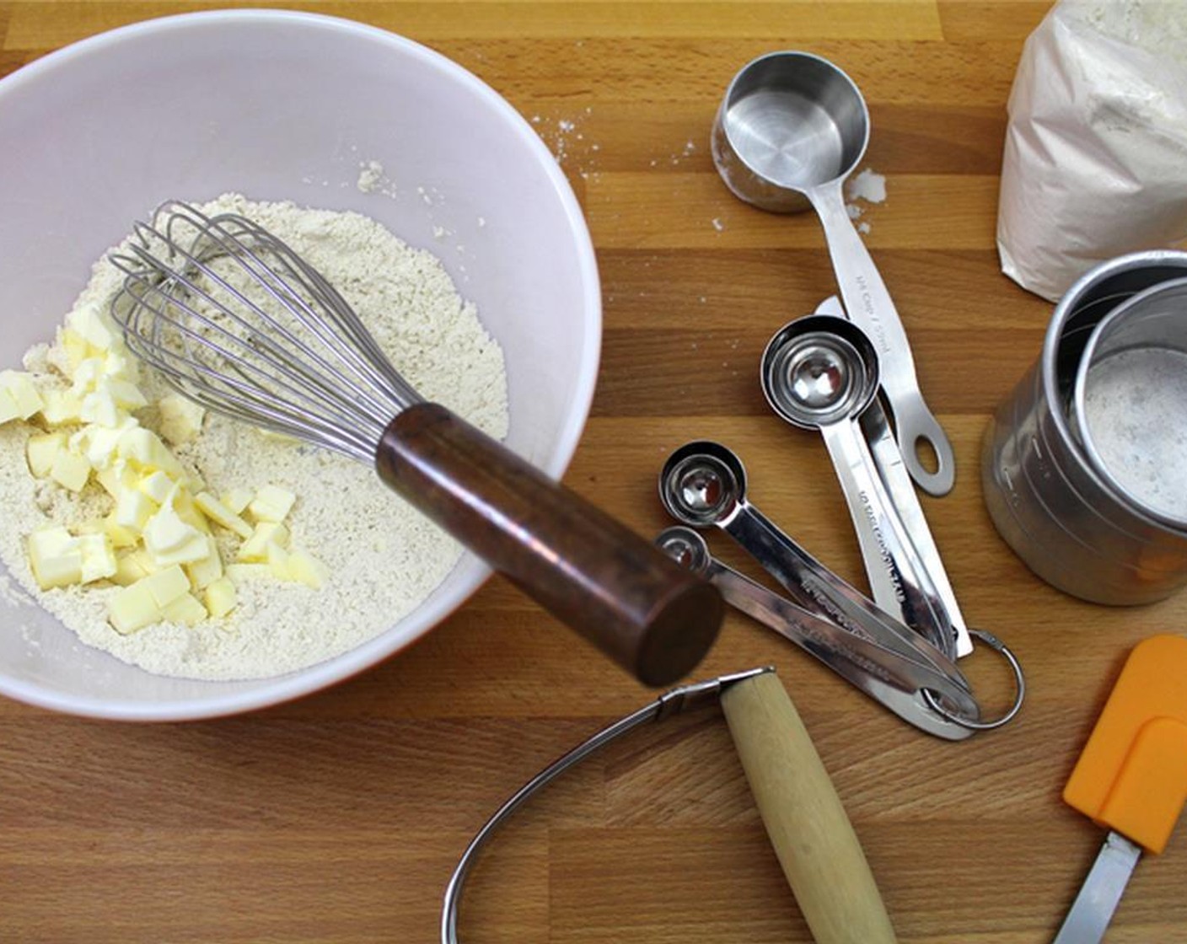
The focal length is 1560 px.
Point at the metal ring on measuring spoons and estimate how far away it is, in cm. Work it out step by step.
Location: (1016, 683)
Edges: (960, 726), (1012, 652)
Size in the image = sqrt((1012 - 960)**2 + (726 - 652)**2) = 90 px
Physical size ~ 2.9 cm
Distance from the camera = focal length * physical size / size in the image = 1560 * 2.9 / 90 = 50.3 cm
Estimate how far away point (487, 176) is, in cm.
50.6
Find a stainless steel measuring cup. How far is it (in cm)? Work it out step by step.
Location: (805, 170)
Edges: (759, 60), (947, 490)
Size in the image = sqrt((947 - 759)**2 + (490 - 60)**2) = 469 px
Physical size ~ 17.1 cm
Distance from the camera = focal length * physical size / size in the image = 1560 * 17.1 / 469 = 56.9 cm
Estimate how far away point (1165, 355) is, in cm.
51.7
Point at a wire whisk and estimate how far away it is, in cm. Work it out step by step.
Location: (377, 420)
Edges: (125, 244), (704, 652)
Size in the image = sqrt((704 - 125)**2 + (652 - 244)**2) = 708 px
Physical size ~ 20.8 cm
Distance from the camera = focal length * physical size / size in the image = 1560 * 20.8 / 708 = 45.8 cm
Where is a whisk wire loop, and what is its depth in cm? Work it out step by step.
Location: (255, 330)
Edges: (128, 243), (387, 423)
Size in the image = sqrt((387 - 128)**2 + (423 - 243)**2) = 315 px
Physical size ~ 10.3 cm
Distance from the camera = focal length * physical size / size in the image = 1560 * 10.3 / 315 = 51.0 cm
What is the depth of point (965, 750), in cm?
50.3
